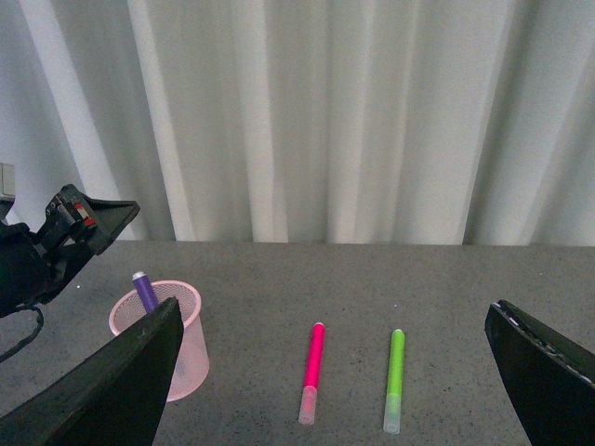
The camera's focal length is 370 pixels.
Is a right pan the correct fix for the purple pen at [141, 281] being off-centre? No.
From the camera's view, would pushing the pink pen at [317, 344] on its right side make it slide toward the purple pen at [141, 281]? Yes.
